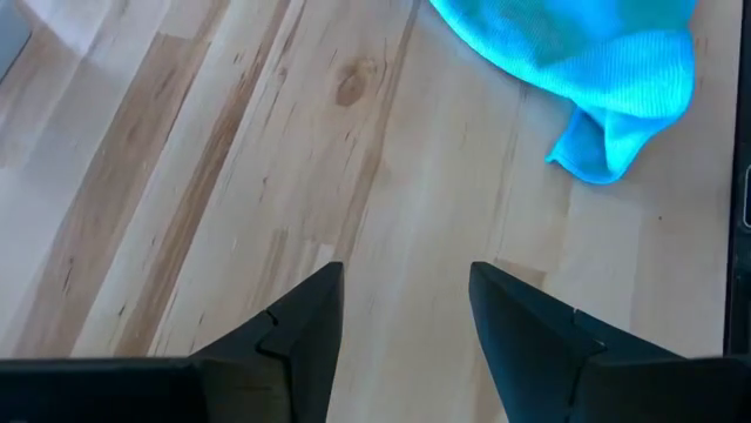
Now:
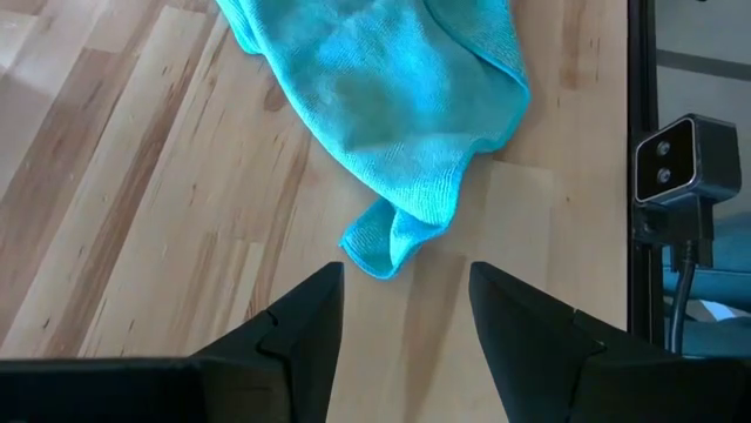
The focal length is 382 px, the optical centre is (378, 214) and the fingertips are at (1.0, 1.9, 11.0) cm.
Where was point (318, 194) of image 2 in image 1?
[391, 195]
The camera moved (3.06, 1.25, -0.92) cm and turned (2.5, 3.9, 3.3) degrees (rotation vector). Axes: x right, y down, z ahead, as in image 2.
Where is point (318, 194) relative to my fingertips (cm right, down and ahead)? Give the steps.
Same point in image 1: (391, 195)
Lens distortion: small
With the camera's turn undone = (391, 195) rotated by (-2.5, -3.9, -3.3) degrees = (364, 212)
Parallax in x = 364 - 318 = 46 px
Pixels from centre = 364 - 378 = -14 px
Depth = (focal length × move right - pixels from centre × move ahead) / parallax = (382 × 3.06 - (-14) × (-0.92)) / 46 = (1168.92 - 12.88) / 46 = 1156.04 / 46 = 25.1 cm
Right of the camera = (x - centre x) × depth / focal length = (318 - 378) × 25.1 / 382 = -3.9 cm
Down from the camera = (y - centre y) × depth / focal length = (194 - 214) × 25.1 / 382 = -1.3 cm
From the fingertips = (right, down, depth) - fingertips = (-3.9, -1.3, 25.1) - (1.0, 1.9, 11.0) = (-4.9, -3.2, 14.1) cm
Between the fingers? no
